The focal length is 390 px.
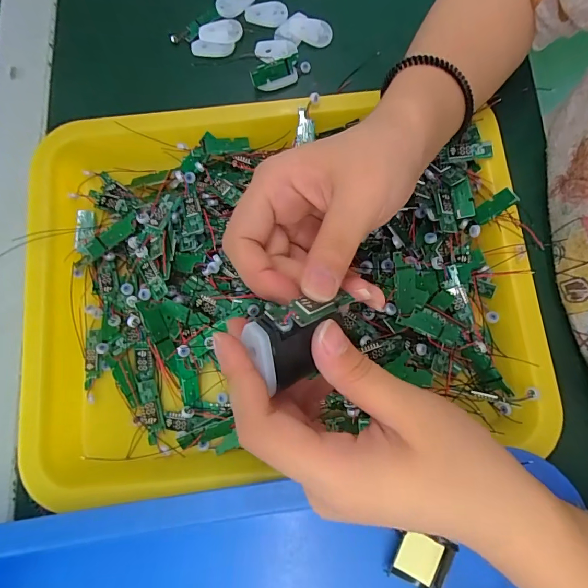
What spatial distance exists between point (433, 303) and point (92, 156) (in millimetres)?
268

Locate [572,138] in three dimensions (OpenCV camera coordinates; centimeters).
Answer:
(18.7, -10.5, 26.1)

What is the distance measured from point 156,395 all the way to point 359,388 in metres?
0.168

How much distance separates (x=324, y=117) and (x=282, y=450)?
0.776 ft

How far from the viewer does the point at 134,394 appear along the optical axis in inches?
10.43

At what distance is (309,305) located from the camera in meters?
0.154

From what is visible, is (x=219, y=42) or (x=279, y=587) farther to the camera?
(x=219, y=42)

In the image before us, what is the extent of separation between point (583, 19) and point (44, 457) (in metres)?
0.420

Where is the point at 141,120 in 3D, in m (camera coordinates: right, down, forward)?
(-0.110, -0.125, 0.280)

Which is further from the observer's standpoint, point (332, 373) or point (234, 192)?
point (234, 192)

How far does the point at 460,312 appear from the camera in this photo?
255 mm

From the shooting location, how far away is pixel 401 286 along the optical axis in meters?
0.241

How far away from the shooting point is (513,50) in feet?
0.855

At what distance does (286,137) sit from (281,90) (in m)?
0.063

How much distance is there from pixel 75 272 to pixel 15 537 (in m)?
0.163

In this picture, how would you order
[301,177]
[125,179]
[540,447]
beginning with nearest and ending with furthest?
[301,177] < [540,447] < [125,179]

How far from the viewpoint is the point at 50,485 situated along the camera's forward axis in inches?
9.15

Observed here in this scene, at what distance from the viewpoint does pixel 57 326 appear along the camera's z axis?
27.3 cm

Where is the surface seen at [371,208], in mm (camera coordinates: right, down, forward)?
(33, -37, 166)

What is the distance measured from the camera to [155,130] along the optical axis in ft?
0.921

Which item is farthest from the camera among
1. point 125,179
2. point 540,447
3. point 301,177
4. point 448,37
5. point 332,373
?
point 125,179

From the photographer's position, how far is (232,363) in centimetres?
14.8

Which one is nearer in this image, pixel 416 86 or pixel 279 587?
pixel 416 86
